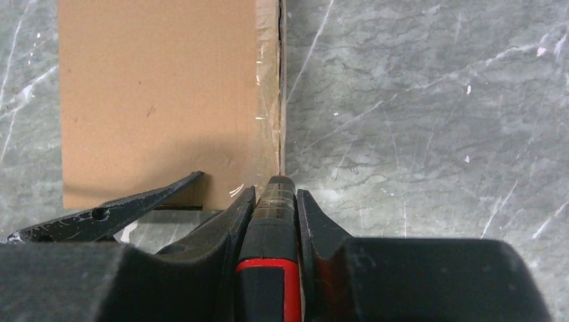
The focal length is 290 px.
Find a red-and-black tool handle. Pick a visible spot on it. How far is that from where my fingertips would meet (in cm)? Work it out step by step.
Where the fingertips would meet: at (278, 196), depth: about 14.9 cm
Red-and-black tool handle: at (267, 288), depth: about 7.3 cm
Ahead = object depth - fingertip depth = 7.3 - 14.9 = -7.6 cm
Right of the fingertips: about 0.0 cm
Down from the fingertips: about 1.4 cm
Total distance = sqrt(ahead^2 + right^2 + down^2) = sqrt((-7.6)^2 + 0.0^2 + 1.4^2) = 7.7 cm
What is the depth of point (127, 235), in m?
0.30
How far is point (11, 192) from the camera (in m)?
0.31
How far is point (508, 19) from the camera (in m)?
0.27
